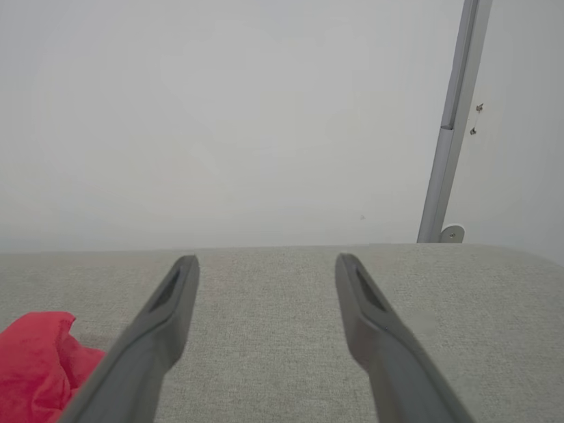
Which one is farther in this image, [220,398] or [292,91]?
[292,91]

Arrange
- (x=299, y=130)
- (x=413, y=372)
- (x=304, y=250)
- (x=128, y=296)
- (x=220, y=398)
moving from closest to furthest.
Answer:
(x=413, y=372) < (x=220, y=398) < (x=128, y=296) < (x=304, y=250) < (x=299, y=130)

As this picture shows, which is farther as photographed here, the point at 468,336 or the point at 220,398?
the point at 468,336

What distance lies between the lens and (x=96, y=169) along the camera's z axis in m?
0.536

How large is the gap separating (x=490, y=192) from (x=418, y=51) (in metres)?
0.326

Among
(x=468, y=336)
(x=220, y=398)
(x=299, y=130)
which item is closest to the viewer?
(x=220, y=398)

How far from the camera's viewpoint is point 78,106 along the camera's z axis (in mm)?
489

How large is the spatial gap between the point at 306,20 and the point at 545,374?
0.463 m

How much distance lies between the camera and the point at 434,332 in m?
0.315

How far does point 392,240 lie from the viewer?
627 mm

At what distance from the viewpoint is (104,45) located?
454 millimetres

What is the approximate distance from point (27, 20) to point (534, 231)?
3.114 feet

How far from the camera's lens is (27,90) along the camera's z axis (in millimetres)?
473

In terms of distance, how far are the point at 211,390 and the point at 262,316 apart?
86mm

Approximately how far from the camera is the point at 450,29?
1.550 feet

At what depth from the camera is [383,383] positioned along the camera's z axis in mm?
72

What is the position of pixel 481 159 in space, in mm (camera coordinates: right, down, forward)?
(355, -93, 627)

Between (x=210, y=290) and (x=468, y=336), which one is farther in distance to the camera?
(x=210, y=290)

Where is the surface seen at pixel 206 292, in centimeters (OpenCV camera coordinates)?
(-8.1, 8.8, 36.1)

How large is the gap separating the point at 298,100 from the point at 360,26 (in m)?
0.126

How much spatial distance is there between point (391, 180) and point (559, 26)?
0.341 metres

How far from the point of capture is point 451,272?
39.7cm

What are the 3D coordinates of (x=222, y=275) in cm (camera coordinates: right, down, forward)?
(-6.9, 7.4, 38.9)
